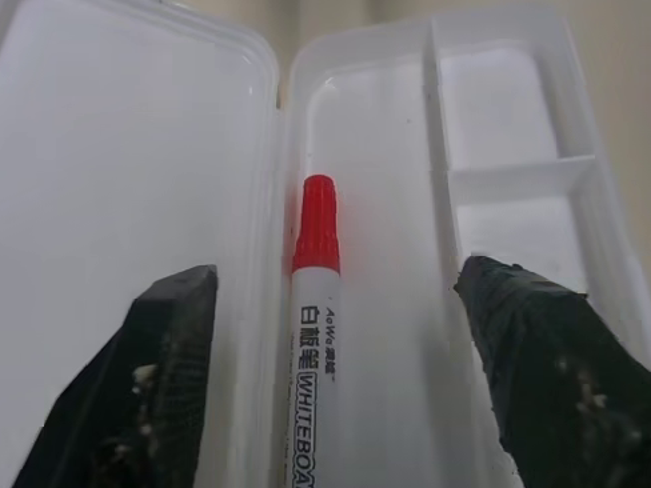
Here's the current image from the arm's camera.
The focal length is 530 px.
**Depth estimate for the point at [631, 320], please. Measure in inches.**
5.0 in.

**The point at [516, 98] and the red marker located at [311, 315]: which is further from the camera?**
The point at [516, 98].

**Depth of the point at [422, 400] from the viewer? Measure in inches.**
5.2 in.

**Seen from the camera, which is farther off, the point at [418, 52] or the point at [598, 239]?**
The point at [418, 52].

